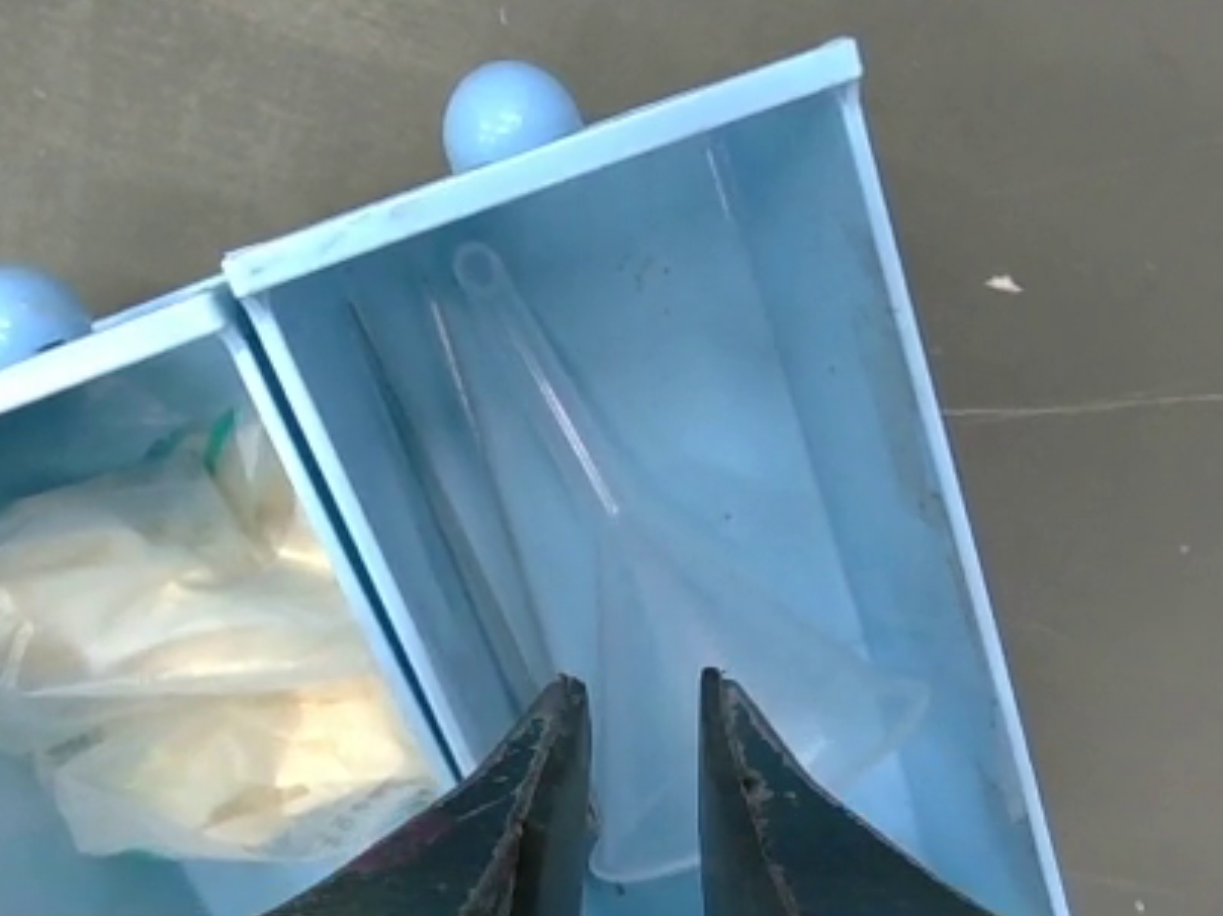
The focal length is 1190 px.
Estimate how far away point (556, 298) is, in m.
0.207
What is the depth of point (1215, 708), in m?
0.259
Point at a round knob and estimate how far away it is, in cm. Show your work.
Pixel: (508, 107)
Endpoints: (444, 128), (565, 88)
Apparent size = sqrt((565 - 444)^2 + (128 - 88)^2) = 127 px
Real size: about 1.7 cm
Depth = focal length * real size / apparent size = 1190 * 1.7 / 127 = 15.9 cm
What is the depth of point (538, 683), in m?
0.228
